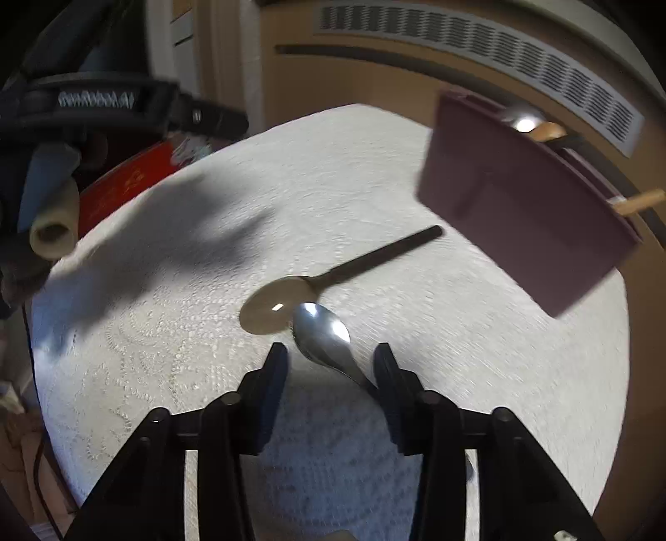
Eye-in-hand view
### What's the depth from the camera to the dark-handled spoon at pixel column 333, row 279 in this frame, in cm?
16.1 cm

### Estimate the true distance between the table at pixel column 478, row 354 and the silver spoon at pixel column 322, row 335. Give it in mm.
97 mm

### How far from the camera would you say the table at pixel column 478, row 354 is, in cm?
13.6 cm

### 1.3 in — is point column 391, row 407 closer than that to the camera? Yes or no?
no

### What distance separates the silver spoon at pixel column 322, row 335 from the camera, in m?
0.134 m

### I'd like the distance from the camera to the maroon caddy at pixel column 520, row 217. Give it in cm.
14.1 cm

